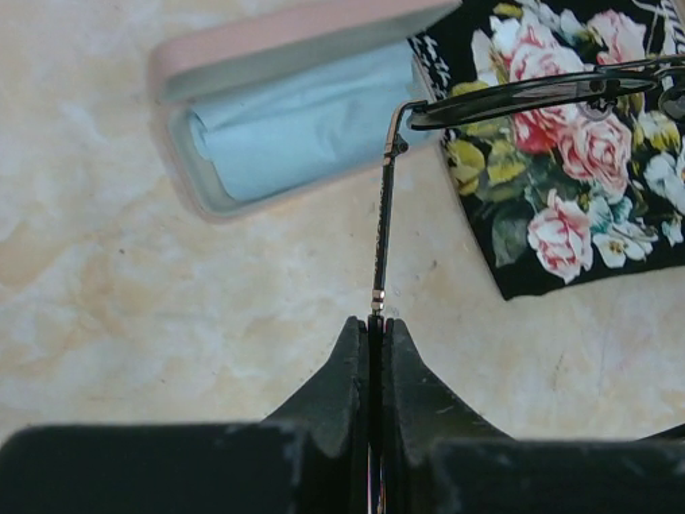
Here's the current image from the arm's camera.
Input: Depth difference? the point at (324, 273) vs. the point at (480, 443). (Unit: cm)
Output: Around 28.0 centimeters.
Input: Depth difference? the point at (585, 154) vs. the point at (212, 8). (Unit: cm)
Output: Around 4.8 centimeters.
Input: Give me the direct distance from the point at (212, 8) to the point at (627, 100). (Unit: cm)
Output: Around 29.1 centimeters.
